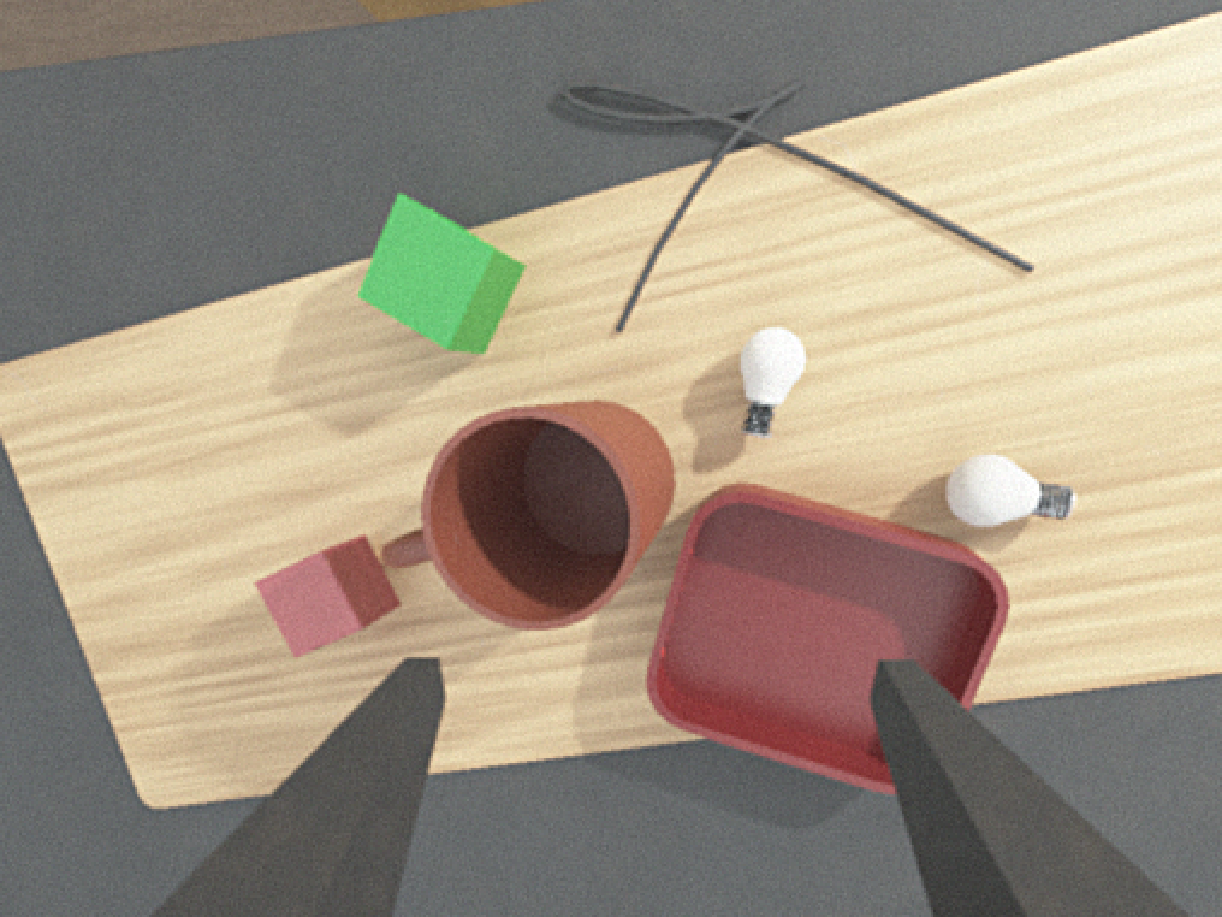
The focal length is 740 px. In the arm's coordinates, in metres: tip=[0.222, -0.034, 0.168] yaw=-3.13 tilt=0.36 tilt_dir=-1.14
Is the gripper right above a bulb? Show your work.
Bulb: pixel (768, 376)
Going straight down, the gripper lands at: (713, 510)
Gap right in the picture ~ 0.021 m
Gap up in the picture ~ 0.056 m
Picture right, in the arm's axes = (cos(yaw), sin(yaw)) = (cos(-3.13), sin(-3.13)) = (-1.000, -0.012)
Picture up, in the arm's axes = (-sin(yaw), cos(yaw)) = (0.012, -1.000)
Move = gap right * picture right + gap up * picture up = 0.021 * (-1.000, -0.012) + 0.056 * (0.012, -1.000) = (-0.020, -0.056) m
New position = tip + move = (0.222, -0.034) + (-0.020, -0.056) = (0.202, -0.090) m
Distance to move = sqrt((-0.020)**2 + (-0.056)**2) = 0.059 m
Lined up (within 0.02 m)? 0.059 >= 0.02, so no
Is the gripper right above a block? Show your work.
Block: pixel (328, 595)
Going straight down, the gripper lands at: (713, 510)
Gap right in the picture ~ -0.163 m
Gap up in the picture ~ -0.036 m
Picture right, in the arm's axes = (cos(yaw), sin(yaw)) = (cos(-3.13), sin(-3.13)) = (-1.000, -0.012)
Picture up, in the arm's axes = (-sin(yaw), cos(yaw)) = (0.012, -1.000)
Move = gap right * picture right + gap up * picture up = -0.163 * (-1.000, -0.012) + (-0.036) * (0.012, -1.000) = (0.163, 0.038) m
New position = tip + move = (0.222, -0.034) + (0.163, 0.038) = (0.385, 0.004) m
Distance to move = sqrt(0.163**2 + 0.038**2) = 0.167 m
Lined up (within 0.02 m)? 0.167 >= 0.02, so no
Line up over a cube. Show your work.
Cube: pixel (439, 277)
Going straight down, the gripper lands at: (713, 510)
Gap right in the picture ~ -0.103 m
Gap up in the picture ~ 0.091 m
Picture right, in the arm's axes = (cos(yaw), sin(yaw)) = (cos(-3.13), sin(-3.13)) = (-1.000, -0.012)
Picture up, in the arm's axes = (-sin(yaw), cos(yaw)) = (0.012, -1.000)
Move = gap right * picture right + gap up * picture up = -0.103 * (-1.000, -0.012) + 0.091 * (0.012, -1.000) = (0.104, -0.090) m
New position = tip + move = (0.222, -0.034) + (0.104, -0.090) = (0.326, -0.124) m
Distance to move = sqrt(0.104**2 + (-0.090)**2) = 0.138 m
Lined up before moving (within 0.02 m)? 0.138 >= 0.02, so no
